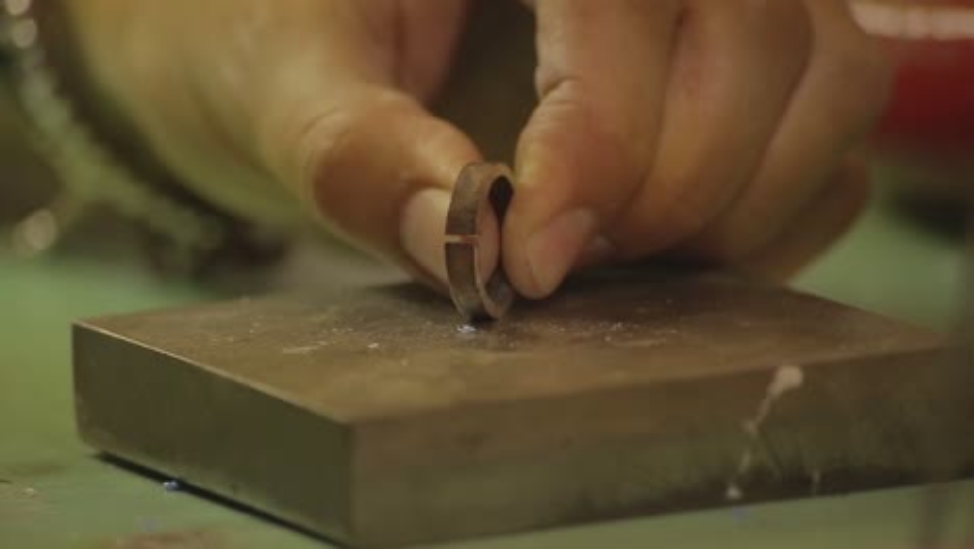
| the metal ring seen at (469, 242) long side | 0.021 m |
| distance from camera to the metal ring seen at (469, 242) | 0.456 m |
